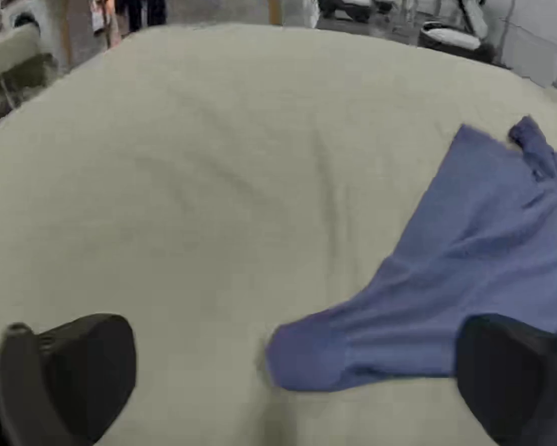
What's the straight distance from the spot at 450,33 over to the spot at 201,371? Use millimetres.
Best guess: 2706 millimetres.
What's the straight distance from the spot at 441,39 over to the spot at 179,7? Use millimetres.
Best guess: 4158 millimetres.
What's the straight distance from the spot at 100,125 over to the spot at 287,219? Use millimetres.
Best guess: 352 millimetres.
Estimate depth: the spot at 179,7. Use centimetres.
Estimated at 365.4 centimetres.
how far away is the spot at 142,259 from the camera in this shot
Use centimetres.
The depth is 24.3 centimetres.
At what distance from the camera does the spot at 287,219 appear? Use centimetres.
The spot at 287,219 sits about 27.7 centimetres away.
